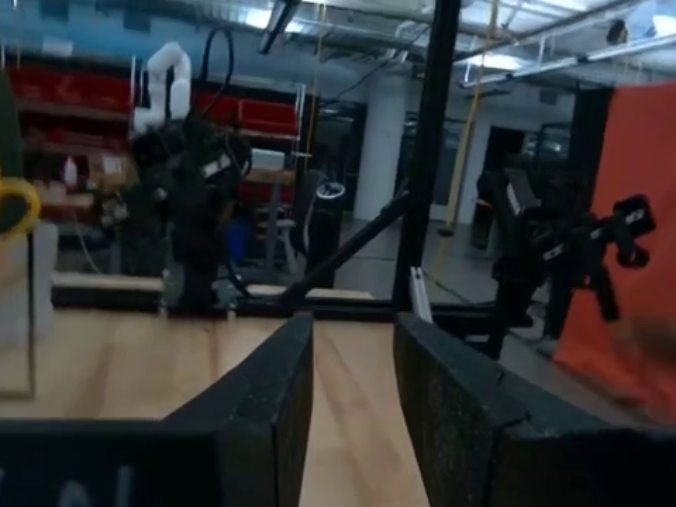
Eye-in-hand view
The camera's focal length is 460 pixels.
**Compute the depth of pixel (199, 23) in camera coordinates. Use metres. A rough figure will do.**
4.7

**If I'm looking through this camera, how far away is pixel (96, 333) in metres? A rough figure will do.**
0.6

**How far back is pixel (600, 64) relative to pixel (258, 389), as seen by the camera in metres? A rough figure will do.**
5.0

